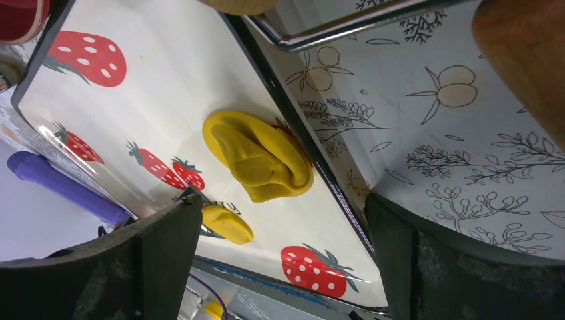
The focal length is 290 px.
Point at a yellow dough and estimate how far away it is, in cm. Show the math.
Pixel: (264, 157)
Edge pixels: (224, 111), (295, 195)
Apparent size = √((295 - 224)² + (195 - 111)²) = 110 px
Physical size ≈ 5.4 cm
Distance = focal length × physical size / apparent size = 290 × 5.4 / 110 = 14.2 cm
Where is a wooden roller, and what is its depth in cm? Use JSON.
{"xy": [518, 26], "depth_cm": 4.6}
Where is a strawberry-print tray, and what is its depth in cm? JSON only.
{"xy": [142, 65], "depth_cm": 15.4}
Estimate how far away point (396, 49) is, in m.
0.089
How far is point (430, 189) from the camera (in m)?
0.124
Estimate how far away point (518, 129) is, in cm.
8.9
